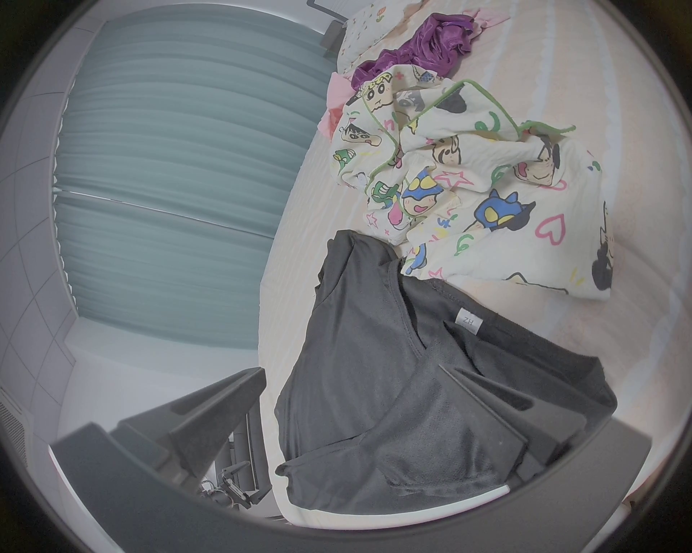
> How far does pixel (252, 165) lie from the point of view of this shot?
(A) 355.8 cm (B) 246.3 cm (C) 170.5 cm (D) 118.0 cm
(D)
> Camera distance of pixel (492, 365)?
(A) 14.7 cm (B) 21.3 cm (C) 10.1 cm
(C)
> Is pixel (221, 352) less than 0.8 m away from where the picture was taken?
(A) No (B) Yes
(A)
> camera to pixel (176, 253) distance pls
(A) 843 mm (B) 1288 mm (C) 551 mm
(B)
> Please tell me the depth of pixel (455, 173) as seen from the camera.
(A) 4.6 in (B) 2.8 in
(A)
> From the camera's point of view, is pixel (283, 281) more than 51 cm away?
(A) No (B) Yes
(B)
